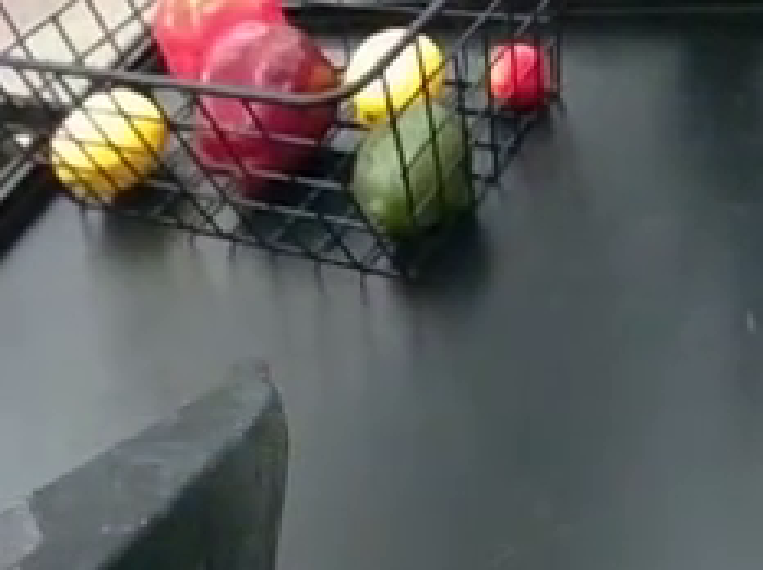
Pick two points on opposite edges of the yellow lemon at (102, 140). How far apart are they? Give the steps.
True span: about 5.3 cm
Edges: (74, 112), (141, 179)
Span in pixels = sqrt((141 - 74)^2 + (179 - 112)^2) = 95 px
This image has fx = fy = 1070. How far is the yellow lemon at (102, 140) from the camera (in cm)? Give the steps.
Distance = focal length * true span / span in pixels = 1070 * 5.3 / 95 = 59.7 cm
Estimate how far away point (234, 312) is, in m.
0.51
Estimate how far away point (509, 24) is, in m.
0.64
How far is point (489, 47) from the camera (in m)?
0.62
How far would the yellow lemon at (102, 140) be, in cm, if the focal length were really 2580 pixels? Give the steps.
Distance = focal length * true span / span in pixels = 2580 * 5.3 / 95 = 143.9 cm
